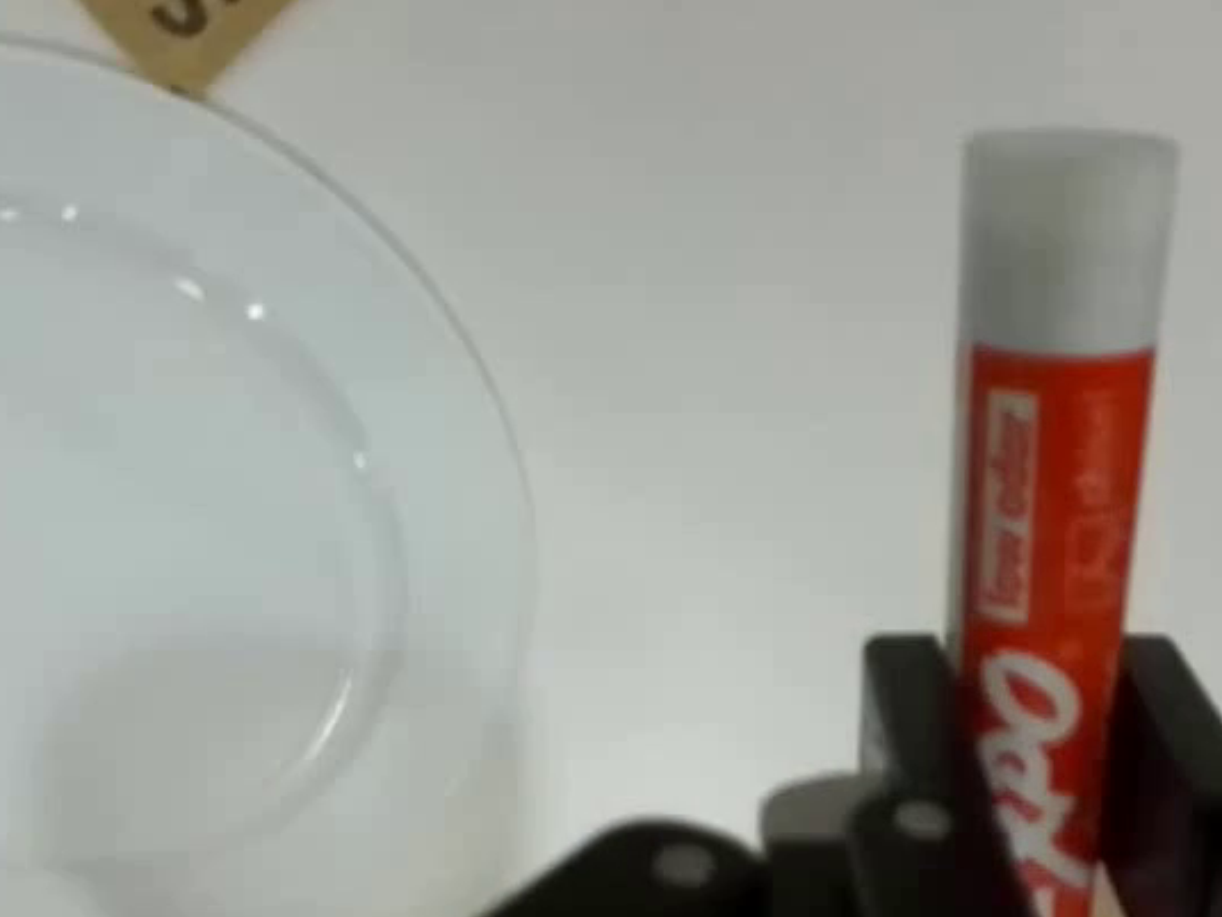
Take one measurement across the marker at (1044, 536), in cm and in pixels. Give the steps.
Physical size ≈ 1.5 cm
Edges: (959, 529), (1134, 544)
Size in the image = sqrt((1134 - 959)^2 + (544 - 529)^2) = 176 px
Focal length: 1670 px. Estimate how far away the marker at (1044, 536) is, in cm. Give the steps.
Distance = focal length * physical size / size in the image = 1670 * 1.5 / 176 = 14.2 cm
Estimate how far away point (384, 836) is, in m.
0.337
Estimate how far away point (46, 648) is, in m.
0.317
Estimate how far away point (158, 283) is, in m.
0.288
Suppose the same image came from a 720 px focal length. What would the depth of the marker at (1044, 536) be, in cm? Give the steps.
Distance = focal length * physical size / size in the image = 720 * 1.5 / 176 = 6.1 cm
